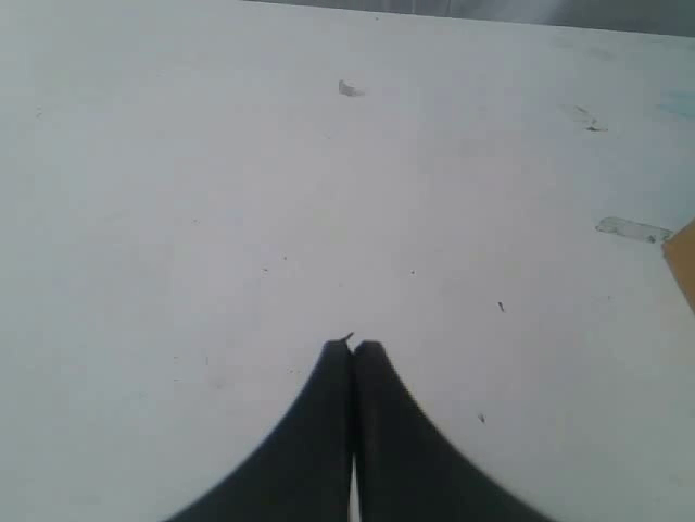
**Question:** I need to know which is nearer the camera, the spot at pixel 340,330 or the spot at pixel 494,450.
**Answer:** The spot at pixel 494,450 is nearer the lens.

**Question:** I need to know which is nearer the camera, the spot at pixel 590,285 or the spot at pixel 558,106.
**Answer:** The spot at pixel 590,285 is nearer the lens.

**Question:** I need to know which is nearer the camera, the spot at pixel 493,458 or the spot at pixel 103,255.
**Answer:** The spot at pixel 493,458 is nearer the lens.

